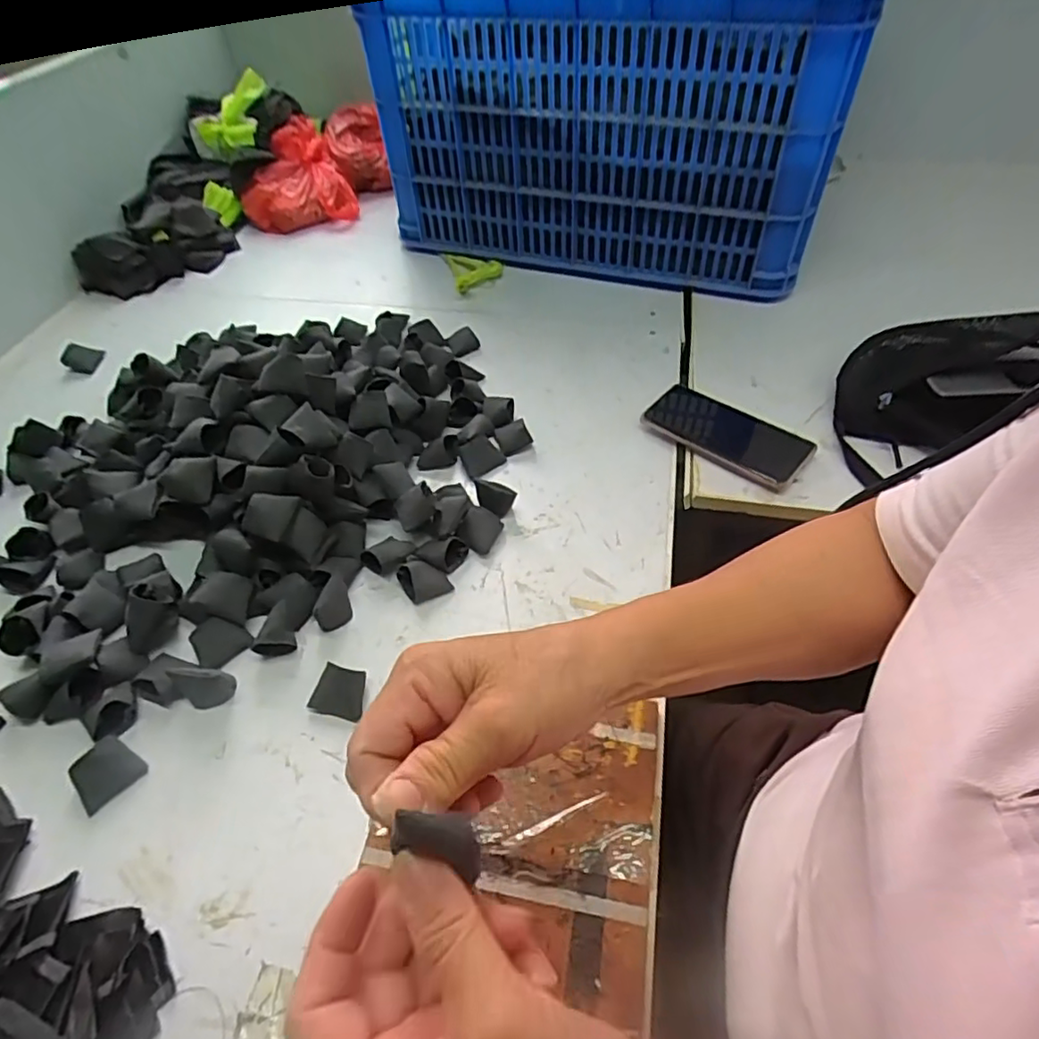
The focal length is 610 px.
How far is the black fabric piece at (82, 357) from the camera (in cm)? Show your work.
Endpoints: (61, 354), (100, 364)
Actual size ≈ 5.0 cm
Size in the image = sqrt((100 - 61)^2 + (364 - 354)^2) = 40 px
Depth = focal length * actual size / size in the image = 610 * 5.0 / 40 = 76.2 cm
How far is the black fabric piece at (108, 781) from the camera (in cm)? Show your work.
Endpoints: (83, 807), (143, 760)
Actual size ≈ 5.4 cm
Size in the image = sqrt((143 - 83)^2 + (807 - 760)^2) = 76 px
Depth = focal length * actual size / size in the image = 610 * 5.4 / 76 = 43.3 cm
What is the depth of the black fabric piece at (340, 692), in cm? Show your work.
Endpoints: (310, 697), (363, 712)
Actual size ≈ 4.2 cm
Size in the image = sqrt((363 - 310)^2 + (712 - 697)^2) = 55 px
Depth = focal length * actual size / size in the image = 610 * 4.2 / 55 = 46.6 cm
